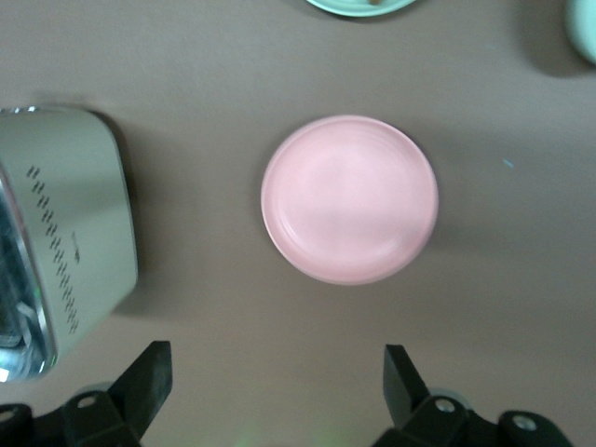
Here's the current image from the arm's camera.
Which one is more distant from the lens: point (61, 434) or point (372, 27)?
Point (372, 27) is further.
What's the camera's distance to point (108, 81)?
Maybe 412 mm.
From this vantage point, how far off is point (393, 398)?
Around 135 mm.
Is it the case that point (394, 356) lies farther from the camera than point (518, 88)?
no
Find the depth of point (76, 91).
Depth: 419 mm.
